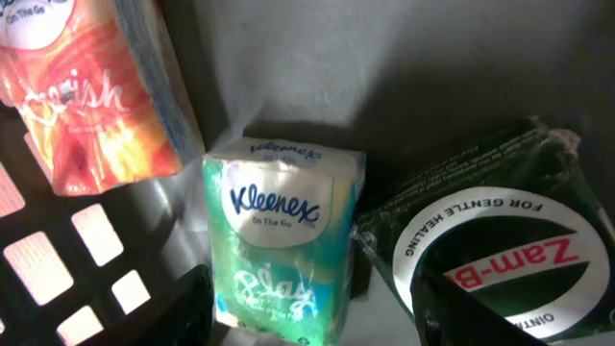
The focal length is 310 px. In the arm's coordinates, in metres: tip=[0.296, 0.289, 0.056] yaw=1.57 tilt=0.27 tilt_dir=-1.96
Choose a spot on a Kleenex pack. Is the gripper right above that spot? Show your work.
Kleenex pack: at (283, 226)
Going straight down, the gripper lands at: (310, 274)
Error right in the picture: about -0.008 m
Error up in the picture: about 0.016 m
Picture right, in the arm's axes = (cos(yaw), sin(yaw)) = (cos(1.57), sin(1.57)) = (0.001, 1.000)
Picture up, in the arm's axes = (-sin(yaw), cos(yaw)) = (-1.000, 0.001)
Move = error right * picture right + error up * picture up = -0.008 * (0.001, 1.000) + 0.016 * (-1.000, 0.001) = (-0.016, -0.008) m
Target = tip + move = (0.296, 0.289) + (-0.016, -0.008) = (0.280, 0.281) m
Distance to move = sqrt((-0.016)^2 + (-0.008)^2) = 0.018 m
Lined up (within 0.02 m)? 0.018 < 0.02, so yes
